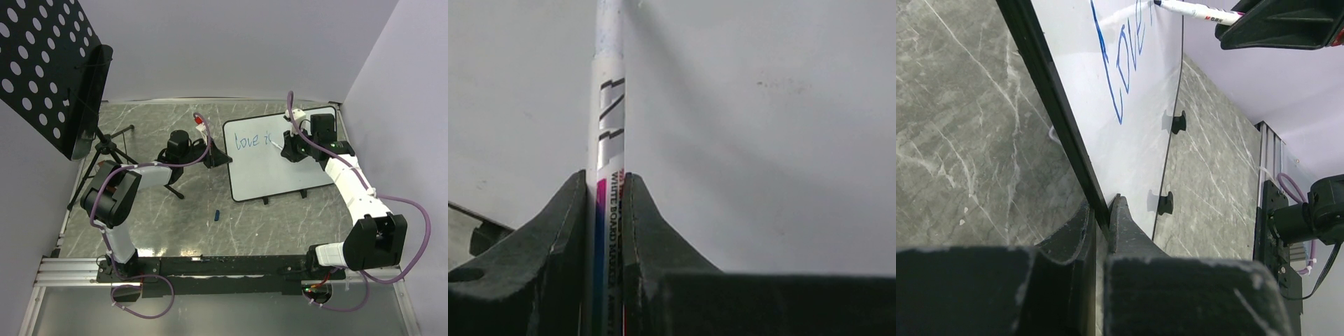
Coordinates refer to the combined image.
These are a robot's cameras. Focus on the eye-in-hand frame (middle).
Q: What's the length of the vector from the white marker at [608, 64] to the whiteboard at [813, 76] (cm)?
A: 7.5 cm.
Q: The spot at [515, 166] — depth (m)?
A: 0.253 m.
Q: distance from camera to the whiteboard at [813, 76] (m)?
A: 0.169 m.
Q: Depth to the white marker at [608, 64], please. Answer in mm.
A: 133 mm.
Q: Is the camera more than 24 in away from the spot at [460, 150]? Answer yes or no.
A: No.
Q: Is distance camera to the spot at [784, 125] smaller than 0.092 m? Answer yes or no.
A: No.
